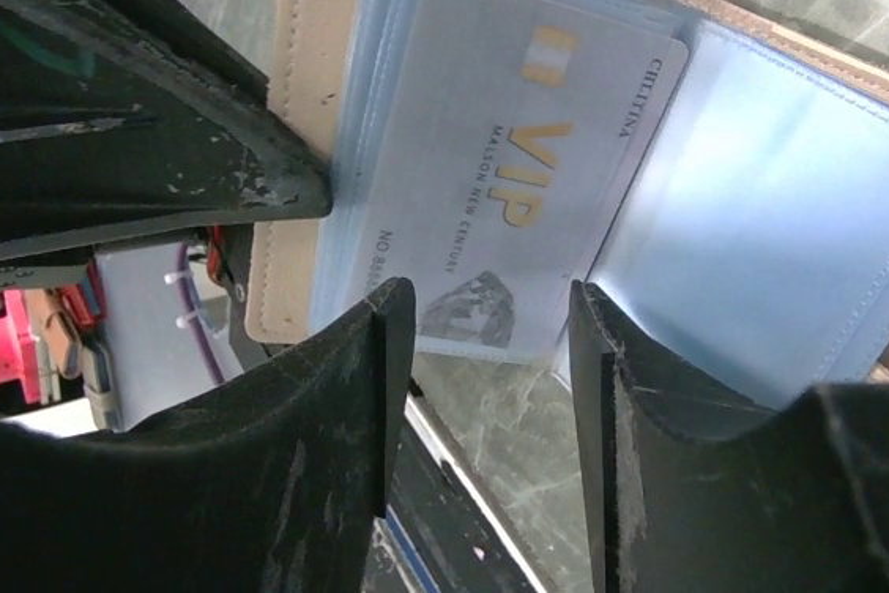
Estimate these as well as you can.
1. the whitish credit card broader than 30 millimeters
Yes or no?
yes
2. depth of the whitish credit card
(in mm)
approximately 137 millimeters
